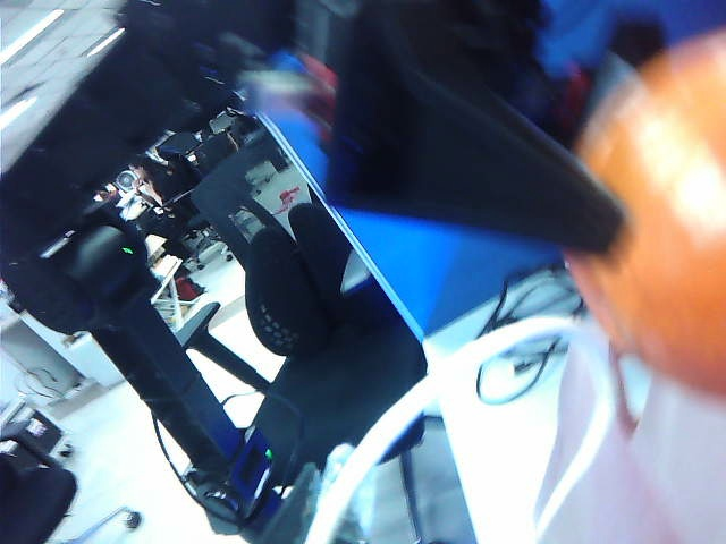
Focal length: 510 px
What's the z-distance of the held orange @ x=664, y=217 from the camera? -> About 9.6 cm from the camera.
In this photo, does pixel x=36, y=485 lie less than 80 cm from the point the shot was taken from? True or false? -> False.
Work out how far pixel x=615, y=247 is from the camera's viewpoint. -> It's 10.6 cm away.
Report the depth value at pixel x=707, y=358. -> 9.5 cm, roughly.
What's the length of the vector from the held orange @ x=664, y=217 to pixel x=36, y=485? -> Roughly 207.0 cm in a straight line.
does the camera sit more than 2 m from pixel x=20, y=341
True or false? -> True.
